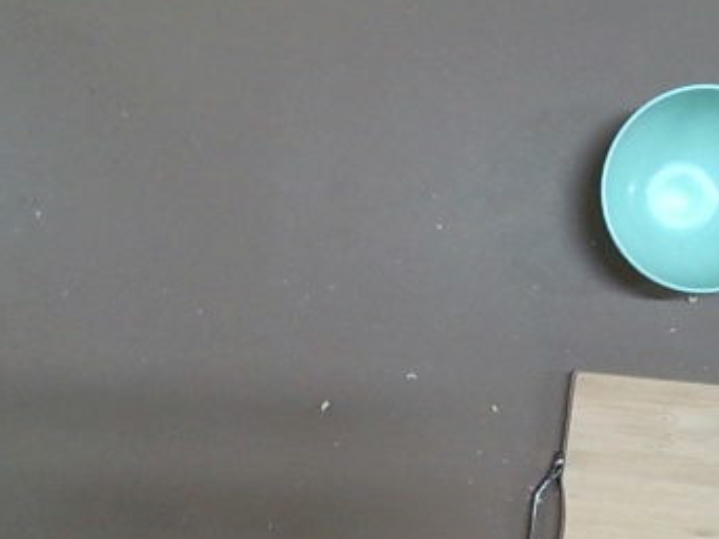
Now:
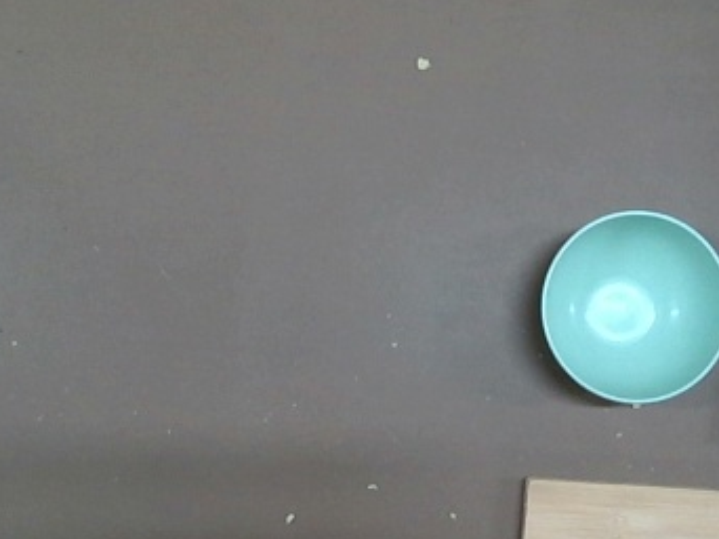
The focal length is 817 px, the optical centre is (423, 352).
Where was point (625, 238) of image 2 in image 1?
[693, 116]
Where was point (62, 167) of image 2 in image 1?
[88, 24]
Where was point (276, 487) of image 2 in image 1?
[311, 372]
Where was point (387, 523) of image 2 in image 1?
[426, 413]
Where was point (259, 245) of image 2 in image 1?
[298, 114]
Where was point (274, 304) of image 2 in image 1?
[313, 179]
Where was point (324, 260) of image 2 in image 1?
[368, 132]
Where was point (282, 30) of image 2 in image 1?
out of view
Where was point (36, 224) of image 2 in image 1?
[61, 85]
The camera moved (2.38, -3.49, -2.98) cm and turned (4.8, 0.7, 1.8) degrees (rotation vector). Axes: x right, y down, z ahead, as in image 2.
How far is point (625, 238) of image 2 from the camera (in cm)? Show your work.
Match in image 1: (693, 116)
Lens distortion: small
With the camera's turn undone = (693, 116) rotated by (-4.8, -0.7, -1.8) degrees = (670, 181)
Shift in y = 181 - 238 = -57 px
Pixels from centre = 181 - 352 = -171 px
Depth = (focal length · move down - pixels from centre · move ahead) / shift = (817 · (-3.49) - (-171) · (-2.98)) / (-57) = (-2851.33 - 509.58) / (-57) = -3360.91 / (-57) = 59.0 cm
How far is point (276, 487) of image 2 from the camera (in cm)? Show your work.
Match in image 1: (311, 372)
Lens distortion: small
With the camera's turn undone = (311, 372) rotated by (-4.8, -0.7, -1.8) degrees = (302, 445)
Shift in y = 445 - 487 = -42 px
Pixels from centre = 445 - 352 = 93 px
Depth = (focal length · move down - pixels from centre · move ahead) / shift = (817 · (-3.49) - 93 · (-2.98)) / (-42) = (-2851.33 - (-277.14)) / (-42) = -2574.19 / (-42) = 61.3 cm
